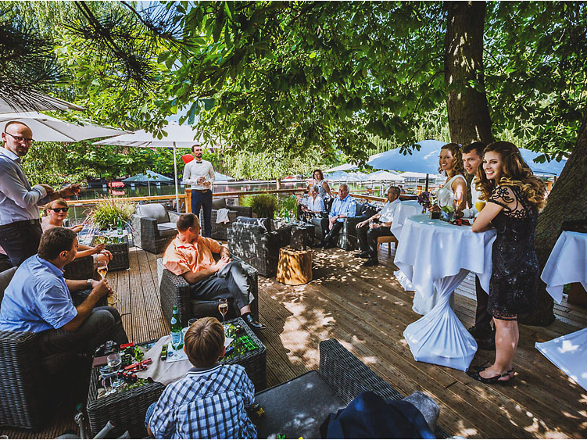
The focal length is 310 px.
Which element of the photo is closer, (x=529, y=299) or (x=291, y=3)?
(x=529, y=299)

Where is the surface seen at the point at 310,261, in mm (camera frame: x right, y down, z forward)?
(235, 575, 4313)

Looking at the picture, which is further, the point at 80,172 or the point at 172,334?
the point at 80,172

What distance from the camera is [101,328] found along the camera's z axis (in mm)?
2010

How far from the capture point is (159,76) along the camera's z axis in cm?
211

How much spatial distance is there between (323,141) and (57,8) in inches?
194

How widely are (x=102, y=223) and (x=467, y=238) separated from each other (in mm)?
5659

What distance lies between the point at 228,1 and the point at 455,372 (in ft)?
10.1

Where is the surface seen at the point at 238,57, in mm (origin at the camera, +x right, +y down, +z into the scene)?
(-364, -1062, 2032)

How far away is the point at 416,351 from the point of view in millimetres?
2570

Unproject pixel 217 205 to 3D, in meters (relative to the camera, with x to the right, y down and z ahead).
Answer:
(-1.69, -0.31, 6.91)

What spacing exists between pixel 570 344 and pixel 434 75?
303 cm

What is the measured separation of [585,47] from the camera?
3.47 meters

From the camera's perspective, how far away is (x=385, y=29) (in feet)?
12.4

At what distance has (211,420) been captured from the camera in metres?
1.21

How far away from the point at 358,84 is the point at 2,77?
3583mm

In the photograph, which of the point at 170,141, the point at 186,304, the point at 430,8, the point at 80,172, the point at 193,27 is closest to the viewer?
the point at 193,27

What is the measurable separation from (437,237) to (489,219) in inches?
16.8

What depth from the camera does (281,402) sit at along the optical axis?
62.6 inches

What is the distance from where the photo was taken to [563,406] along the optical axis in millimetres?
2033

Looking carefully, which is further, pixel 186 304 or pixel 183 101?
pixel 186 304

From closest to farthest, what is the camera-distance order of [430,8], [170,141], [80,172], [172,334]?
[172,334] < [430,8] < [170,141] < [80,172]

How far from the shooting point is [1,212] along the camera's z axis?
2.59m
